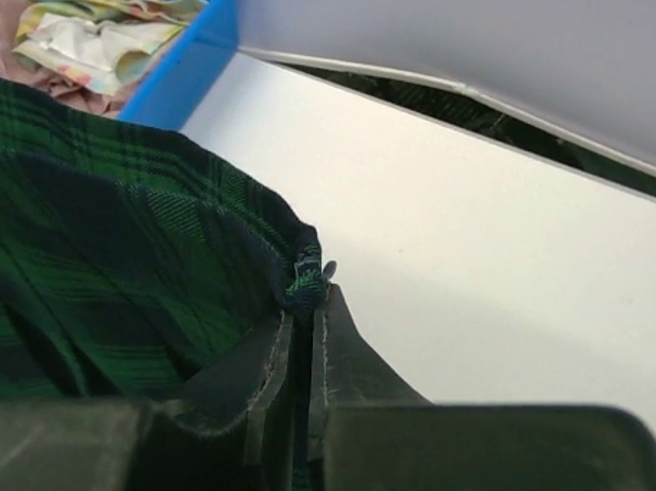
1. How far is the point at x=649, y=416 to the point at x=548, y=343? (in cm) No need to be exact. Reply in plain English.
The direct distance between the point at x=649, y=416 and the point at x=548, y=343 works out to 11 centimetres.
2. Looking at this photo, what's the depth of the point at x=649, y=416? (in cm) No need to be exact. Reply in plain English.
In this image, the depth of the point at x=649, y=416 is roughly 53 centimetres.
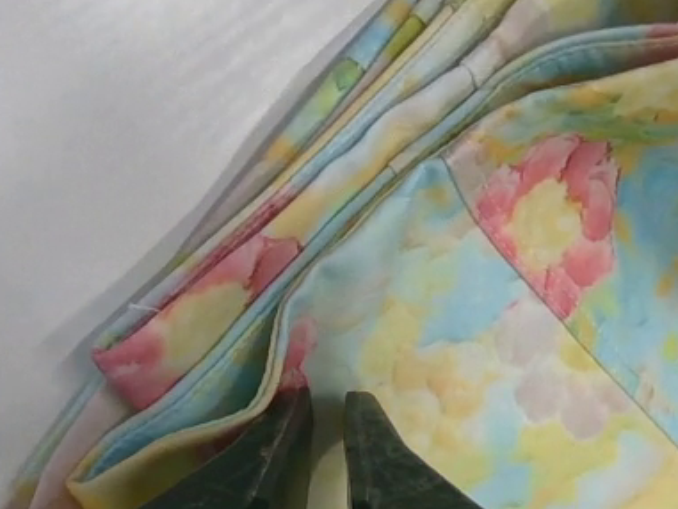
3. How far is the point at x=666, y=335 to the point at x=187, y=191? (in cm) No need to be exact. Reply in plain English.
The direct distance between the point at x=666, y=335 and the point at x=187, y=191 works out to 13 centimetres.
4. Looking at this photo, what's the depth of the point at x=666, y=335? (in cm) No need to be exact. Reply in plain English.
In this image, the depth of the point at x=666, y=335 is roughly 19 centimetres.
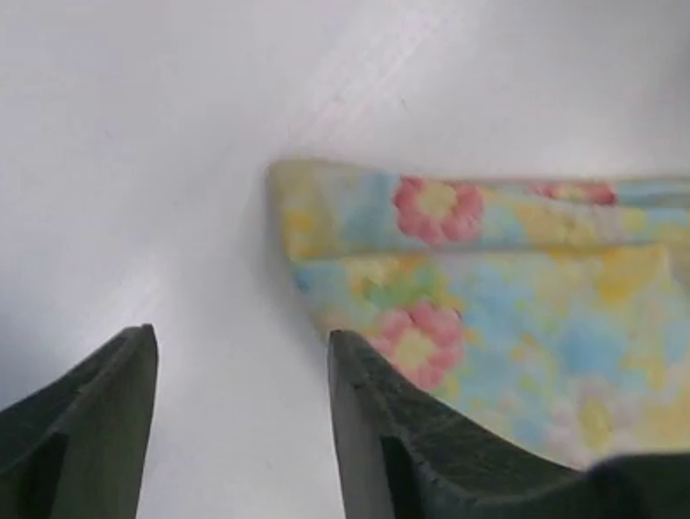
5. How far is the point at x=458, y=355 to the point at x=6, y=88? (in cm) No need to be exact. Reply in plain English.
The direct distance between the point at x=458, y=355 and the point at x=6, y=88 works out to 26 centimetres.
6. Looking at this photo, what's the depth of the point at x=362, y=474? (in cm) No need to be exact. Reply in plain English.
In this image, the depth of the point at x=362, y=474 is roughly 9 centimetres.
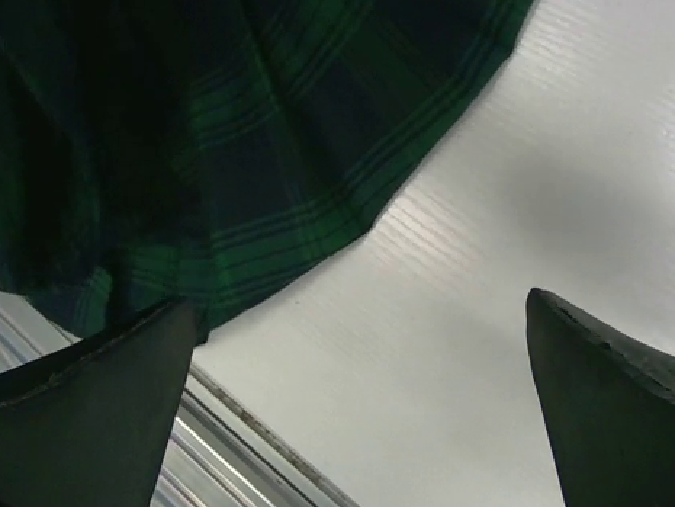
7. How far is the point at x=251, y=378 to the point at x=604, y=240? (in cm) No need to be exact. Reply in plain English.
The direct distance between the point at x=251, y=378 and the point at x=604, y=240 works out to 21 centimetres.
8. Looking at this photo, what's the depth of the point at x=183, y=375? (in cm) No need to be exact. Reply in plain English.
In this image, the depth of the point at x=183, y=375 is roughly 14 centimetres.
